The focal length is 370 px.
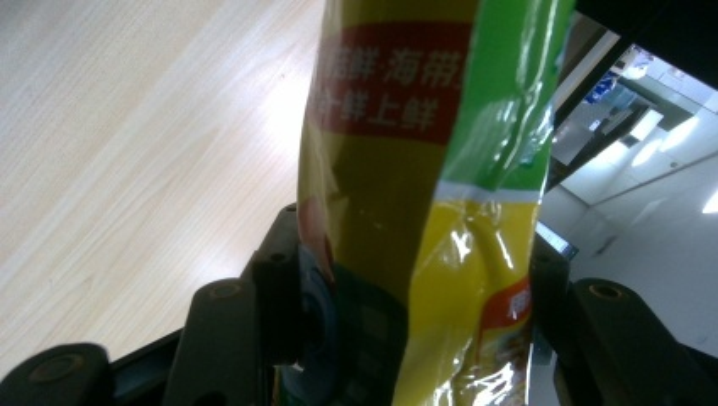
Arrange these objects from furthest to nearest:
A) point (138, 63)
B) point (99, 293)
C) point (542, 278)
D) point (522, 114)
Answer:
point (99, 293) > point (138, 63) > point (542, 278) > point (522, 114)

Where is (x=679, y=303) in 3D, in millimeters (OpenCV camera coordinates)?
(2156, 678, 2450)

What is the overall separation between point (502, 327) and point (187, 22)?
8.85 inches

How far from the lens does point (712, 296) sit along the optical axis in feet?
7.66

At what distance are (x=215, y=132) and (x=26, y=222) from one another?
5.09 inches

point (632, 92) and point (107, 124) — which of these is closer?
point (107, 124)

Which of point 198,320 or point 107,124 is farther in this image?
point 107,124

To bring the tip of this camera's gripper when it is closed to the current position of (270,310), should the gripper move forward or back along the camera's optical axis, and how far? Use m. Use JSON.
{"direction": "back", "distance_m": 0.035}

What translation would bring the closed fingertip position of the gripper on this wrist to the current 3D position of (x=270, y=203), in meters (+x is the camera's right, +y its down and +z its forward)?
(-0.115, -0.005, 0.330)

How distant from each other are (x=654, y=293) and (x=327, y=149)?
3397mm

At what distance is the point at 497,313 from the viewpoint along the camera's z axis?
6.7 centimetres

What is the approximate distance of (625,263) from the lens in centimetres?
292.5

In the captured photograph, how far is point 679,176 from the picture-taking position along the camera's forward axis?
9.659ft

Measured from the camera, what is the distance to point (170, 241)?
1.117ft

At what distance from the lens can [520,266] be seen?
66mm

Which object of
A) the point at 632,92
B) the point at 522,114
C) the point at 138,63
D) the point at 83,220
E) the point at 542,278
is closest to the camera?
the point at 522,114

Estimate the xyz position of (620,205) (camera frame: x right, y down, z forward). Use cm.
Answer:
(227.4, 2.5, 316.8)

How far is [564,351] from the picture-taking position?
0.07m

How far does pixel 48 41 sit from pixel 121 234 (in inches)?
6.37

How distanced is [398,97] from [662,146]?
12.644 feet

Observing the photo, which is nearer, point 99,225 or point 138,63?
point 138,63

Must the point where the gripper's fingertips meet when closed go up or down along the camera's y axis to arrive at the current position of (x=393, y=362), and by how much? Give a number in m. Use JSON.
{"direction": "down", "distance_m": 0.021}

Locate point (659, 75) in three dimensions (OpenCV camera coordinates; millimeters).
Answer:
(2033, -861, 2465)

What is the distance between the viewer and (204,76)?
9.52 inches

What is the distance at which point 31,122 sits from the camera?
0.18m

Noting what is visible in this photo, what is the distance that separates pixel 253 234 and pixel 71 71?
304mm

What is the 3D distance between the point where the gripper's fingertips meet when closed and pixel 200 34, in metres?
0.18
